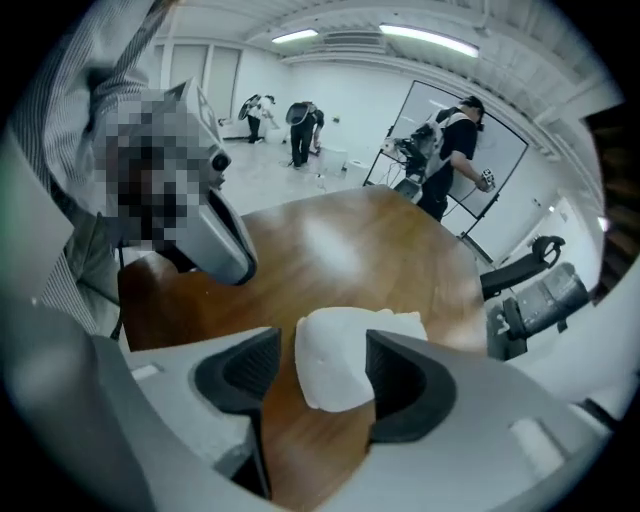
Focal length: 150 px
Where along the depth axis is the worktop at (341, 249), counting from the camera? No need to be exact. approx. 286 mm
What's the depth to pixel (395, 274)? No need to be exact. approx. 282 mm
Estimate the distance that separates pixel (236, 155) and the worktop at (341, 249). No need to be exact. approx. 3683 mm
